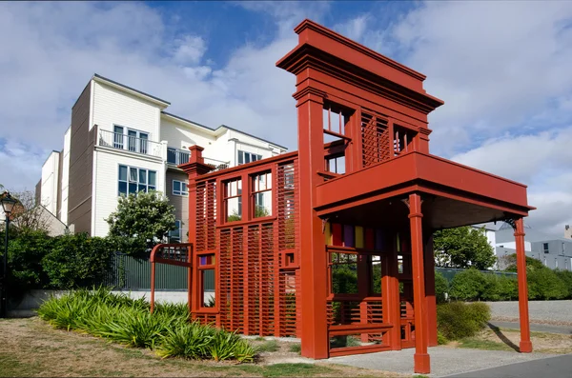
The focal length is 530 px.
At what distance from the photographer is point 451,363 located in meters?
10.9

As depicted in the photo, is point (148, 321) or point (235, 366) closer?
point (235, 366)

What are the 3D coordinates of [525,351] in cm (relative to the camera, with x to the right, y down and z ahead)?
(563, 382, 1248)

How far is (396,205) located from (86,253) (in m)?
13.4

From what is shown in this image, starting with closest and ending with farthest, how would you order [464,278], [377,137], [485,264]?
[377,137], [464,278], [485,264]

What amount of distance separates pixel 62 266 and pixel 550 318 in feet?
60.7

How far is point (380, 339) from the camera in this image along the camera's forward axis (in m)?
14.3

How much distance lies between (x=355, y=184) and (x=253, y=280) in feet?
15.2

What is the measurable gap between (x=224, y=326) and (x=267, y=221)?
3.41 metres

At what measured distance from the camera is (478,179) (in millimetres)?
11438

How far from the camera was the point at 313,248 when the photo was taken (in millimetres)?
11805

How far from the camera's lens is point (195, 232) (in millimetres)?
16469

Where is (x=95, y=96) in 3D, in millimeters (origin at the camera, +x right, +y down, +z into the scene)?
(-11069, -5382, 30969)

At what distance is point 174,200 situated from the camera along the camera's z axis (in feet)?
109

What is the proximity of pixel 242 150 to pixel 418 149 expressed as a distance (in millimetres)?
23623

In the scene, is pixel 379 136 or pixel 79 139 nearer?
pixel 379 136

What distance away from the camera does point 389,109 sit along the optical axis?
14.3 m

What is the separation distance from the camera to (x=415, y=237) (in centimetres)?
1005

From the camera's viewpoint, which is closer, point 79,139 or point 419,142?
point 419,142

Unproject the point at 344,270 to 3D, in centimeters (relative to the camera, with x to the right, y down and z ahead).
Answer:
(244, 341, 2214)

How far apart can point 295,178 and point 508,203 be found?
200 inches

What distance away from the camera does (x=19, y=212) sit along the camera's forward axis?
29.8m

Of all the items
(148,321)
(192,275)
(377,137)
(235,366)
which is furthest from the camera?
(192,275)
